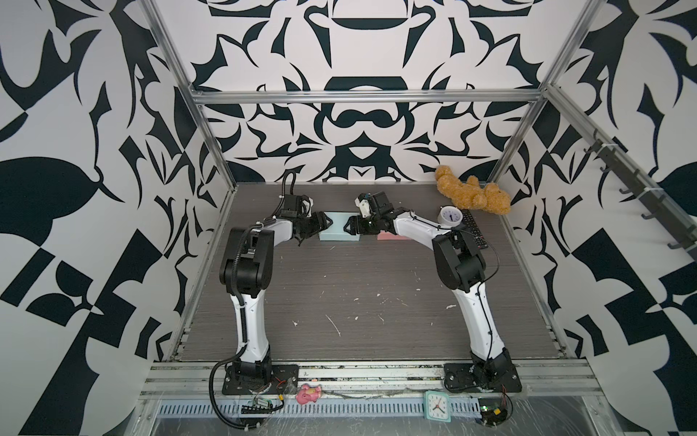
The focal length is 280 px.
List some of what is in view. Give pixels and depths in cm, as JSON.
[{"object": "black remote control", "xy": [479, 242], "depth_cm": 103.6}, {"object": "brown teddy bear", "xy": [469, 194], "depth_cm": 108.8}]
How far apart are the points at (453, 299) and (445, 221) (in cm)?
46.2
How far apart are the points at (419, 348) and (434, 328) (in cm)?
8.2
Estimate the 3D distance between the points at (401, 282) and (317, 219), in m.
0.362
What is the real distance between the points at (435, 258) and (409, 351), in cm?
34.4
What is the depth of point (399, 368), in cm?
78.7
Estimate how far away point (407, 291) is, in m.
0.932
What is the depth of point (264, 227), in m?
0.643
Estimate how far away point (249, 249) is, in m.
0.627
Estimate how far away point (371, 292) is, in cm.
91.4
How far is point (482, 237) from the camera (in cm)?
105.6
